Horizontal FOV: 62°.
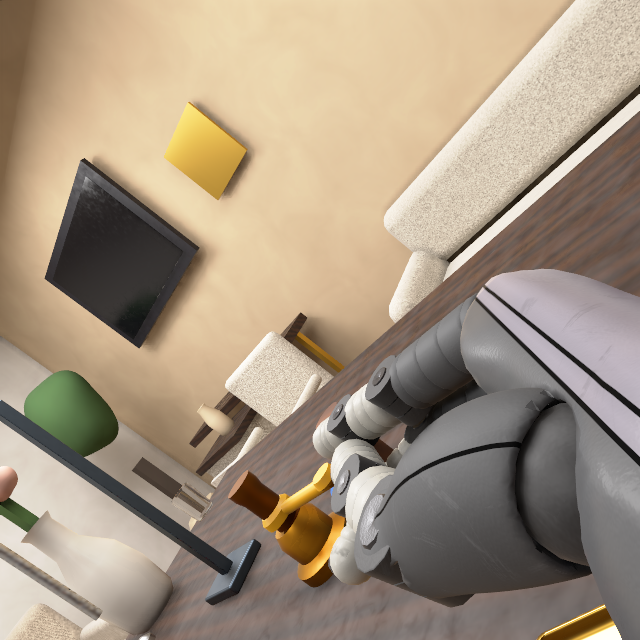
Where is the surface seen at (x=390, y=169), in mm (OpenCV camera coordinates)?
(365, -780, 2747)

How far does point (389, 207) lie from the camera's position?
287.3 centimetres

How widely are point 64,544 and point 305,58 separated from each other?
2285 millimetres

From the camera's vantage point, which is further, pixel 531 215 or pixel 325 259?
pixel 325 259

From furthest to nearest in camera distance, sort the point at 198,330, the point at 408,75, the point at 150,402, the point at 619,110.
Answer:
1. the point at 150,402
2. the point at 198,330
3. the point at 408,75
4. the point at 619,110

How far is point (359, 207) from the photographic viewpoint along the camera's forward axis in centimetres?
293.5

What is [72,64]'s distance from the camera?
9.961 feet

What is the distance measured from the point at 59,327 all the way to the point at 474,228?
3.653 meters

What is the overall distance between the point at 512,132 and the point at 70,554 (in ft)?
7.413

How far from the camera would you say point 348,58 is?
2.501m

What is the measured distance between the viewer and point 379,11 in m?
2.342

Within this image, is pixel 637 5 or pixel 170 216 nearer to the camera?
pixel 637 5

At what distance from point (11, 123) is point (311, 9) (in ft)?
7.287

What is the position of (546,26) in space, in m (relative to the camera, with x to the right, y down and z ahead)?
(0.925, -1.199, 2.165)

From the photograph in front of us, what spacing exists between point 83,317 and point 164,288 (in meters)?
1.122

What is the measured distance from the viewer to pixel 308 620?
0.653m

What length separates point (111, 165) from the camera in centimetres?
336.7

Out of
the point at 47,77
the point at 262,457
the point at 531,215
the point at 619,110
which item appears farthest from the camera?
the point at 47,77

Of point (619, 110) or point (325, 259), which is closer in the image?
point (619, 110)

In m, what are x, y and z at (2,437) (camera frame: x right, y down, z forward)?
(-2.729, 1.010, 4.557)

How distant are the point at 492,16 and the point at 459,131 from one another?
1.539 feet

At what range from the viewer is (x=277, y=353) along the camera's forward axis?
9.102ft

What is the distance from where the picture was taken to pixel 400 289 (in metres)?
2.550
